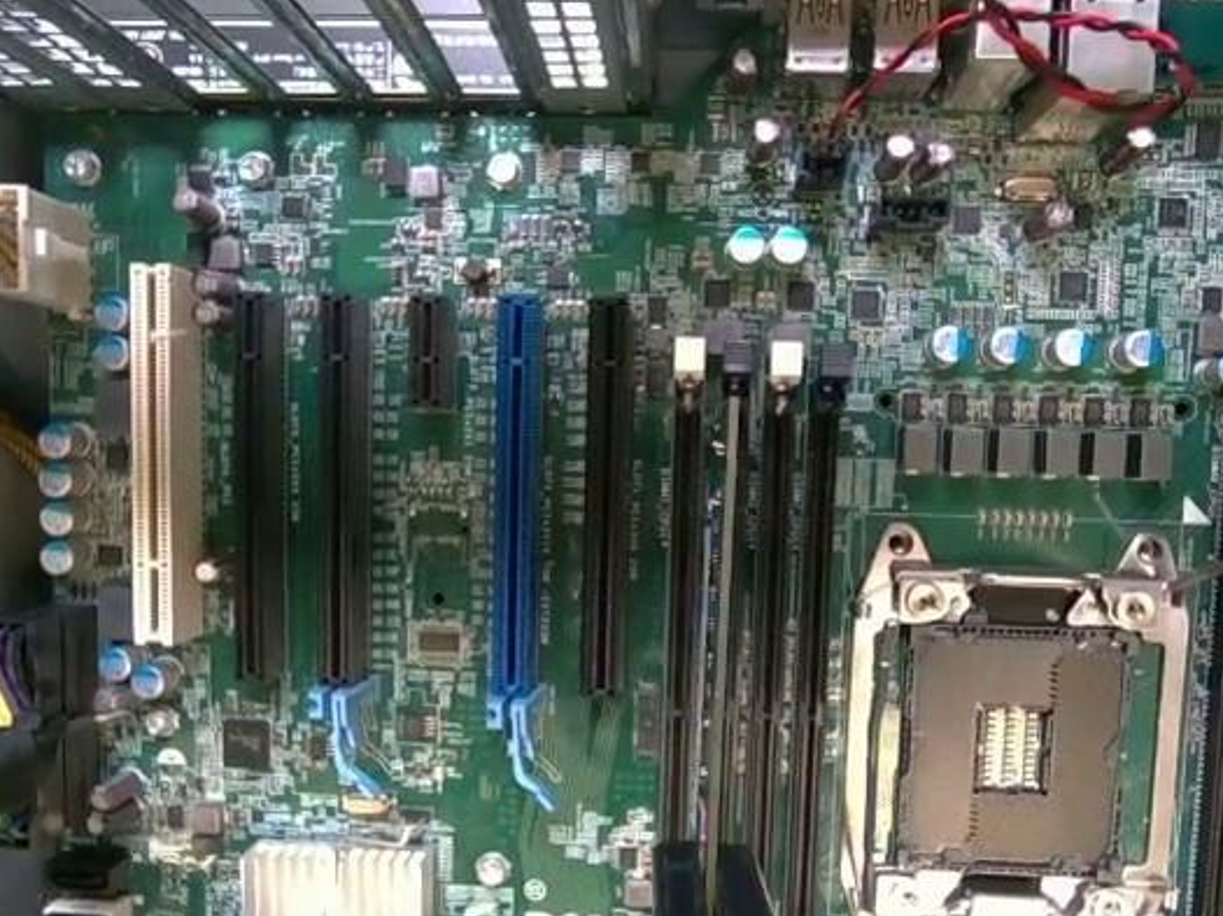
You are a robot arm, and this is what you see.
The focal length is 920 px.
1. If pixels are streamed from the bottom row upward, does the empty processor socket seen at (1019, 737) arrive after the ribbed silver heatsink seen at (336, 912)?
Yes
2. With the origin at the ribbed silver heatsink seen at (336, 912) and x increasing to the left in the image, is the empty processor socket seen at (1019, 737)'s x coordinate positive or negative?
Negative
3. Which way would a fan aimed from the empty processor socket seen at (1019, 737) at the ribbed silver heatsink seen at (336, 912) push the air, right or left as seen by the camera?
Left
